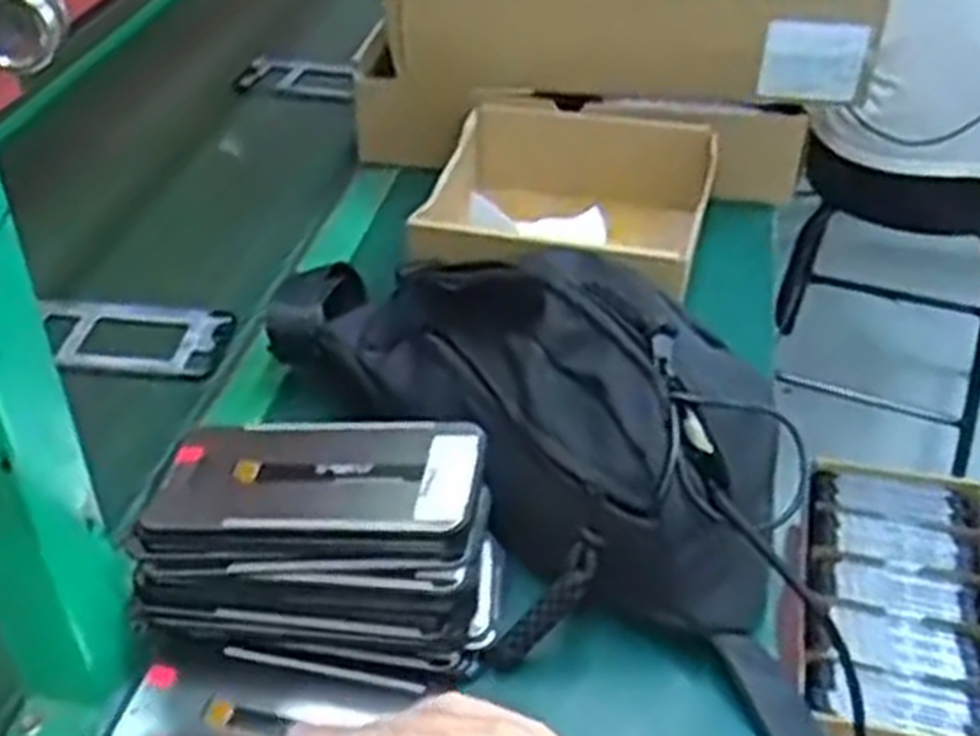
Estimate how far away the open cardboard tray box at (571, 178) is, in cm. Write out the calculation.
Edge pixels: (437, 179), (704, 220)
Real span ≈ 19.2 cm
Apparent span = sqrt((704 - 437)^2 + (220 - 179)^2) = 270 px
Focal length ≈ 1130 px
Distance = focal length * real span / apparent span = 1130 * 19.2 / 270 = 80.4 cm
